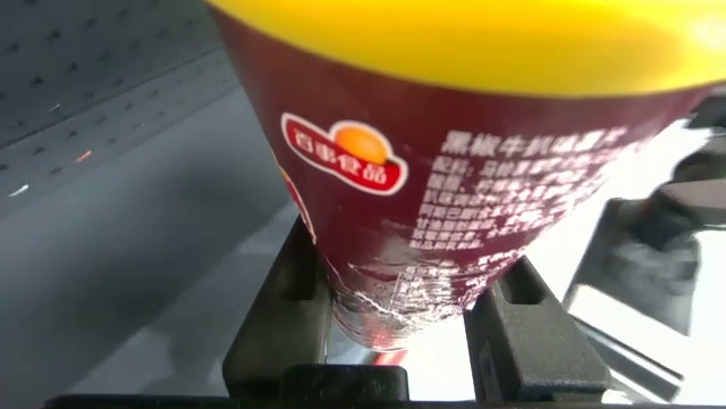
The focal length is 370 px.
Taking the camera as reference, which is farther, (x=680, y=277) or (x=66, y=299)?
(x=680, y=277)

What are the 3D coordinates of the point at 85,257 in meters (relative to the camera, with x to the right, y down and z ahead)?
(-0.203, 0.035, 0.268)

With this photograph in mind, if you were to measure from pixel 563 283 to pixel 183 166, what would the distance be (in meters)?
0.45

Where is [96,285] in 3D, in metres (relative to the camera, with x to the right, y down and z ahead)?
(-0.188, 0.053, 0.259)

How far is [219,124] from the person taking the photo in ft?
1.22

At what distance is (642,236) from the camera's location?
1.647ft

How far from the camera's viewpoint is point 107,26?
268 mm

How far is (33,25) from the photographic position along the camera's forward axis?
23.3cm

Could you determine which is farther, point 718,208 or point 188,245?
point 718,208

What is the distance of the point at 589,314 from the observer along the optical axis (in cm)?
43.6

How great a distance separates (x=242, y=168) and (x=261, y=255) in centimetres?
9.2

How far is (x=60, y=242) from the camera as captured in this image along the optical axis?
271 mm

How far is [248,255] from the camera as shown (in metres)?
0.30

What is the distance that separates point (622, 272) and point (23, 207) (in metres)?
0.64

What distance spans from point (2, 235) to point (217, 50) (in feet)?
0.76

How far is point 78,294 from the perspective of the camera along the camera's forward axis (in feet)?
0.83

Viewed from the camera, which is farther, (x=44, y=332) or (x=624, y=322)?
(x=624, y=322)

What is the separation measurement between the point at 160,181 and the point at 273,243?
0.12 meters

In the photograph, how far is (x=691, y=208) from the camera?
426mm

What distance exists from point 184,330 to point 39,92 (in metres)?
0.20

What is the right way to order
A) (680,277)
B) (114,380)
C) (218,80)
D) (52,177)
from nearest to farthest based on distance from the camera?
(114,380) → (52,177) → (218,80) → (680,277)

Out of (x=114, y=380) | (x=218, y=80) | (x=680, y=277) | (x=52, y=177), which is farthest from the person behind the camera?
(x=680, y=277)

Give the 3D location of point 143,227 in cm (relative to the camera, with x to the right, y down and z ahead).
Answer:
(-17.3, 1.4, 29.0)
